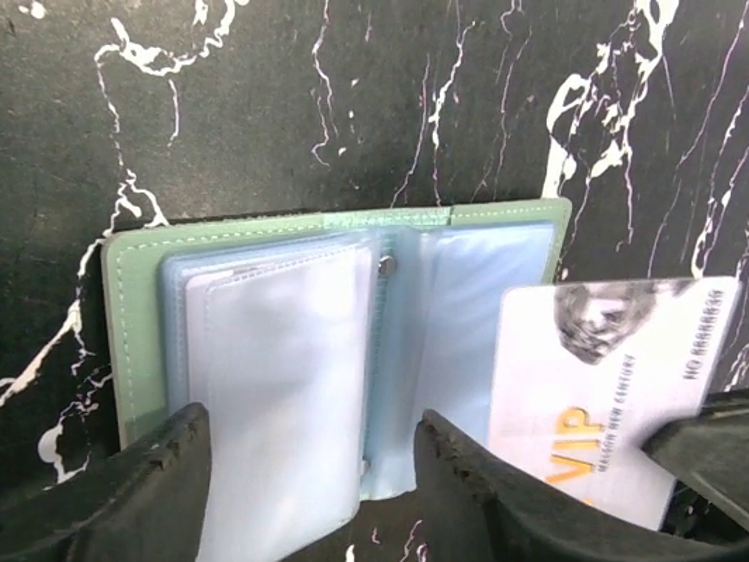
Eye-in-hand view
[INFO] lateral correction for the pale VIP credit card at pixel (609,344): right by 3 in
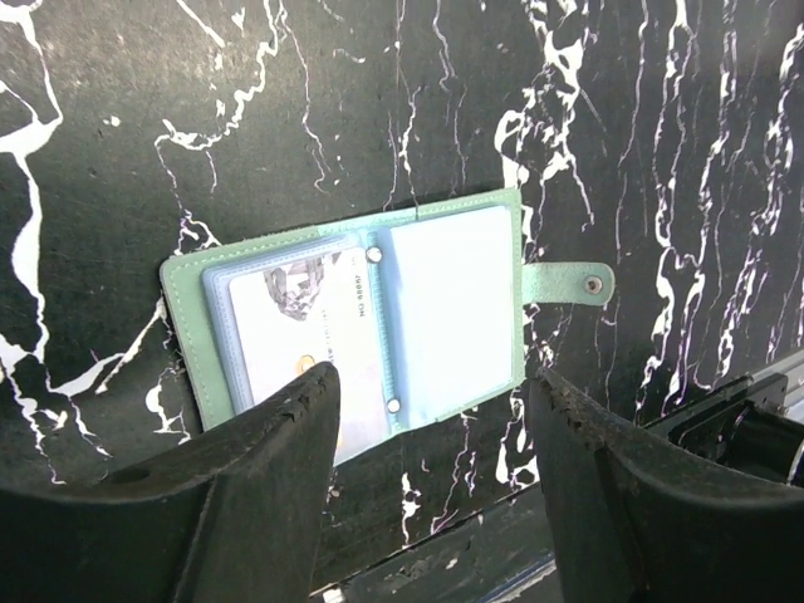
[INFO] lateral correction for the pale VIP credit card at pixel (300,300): left by 2 in
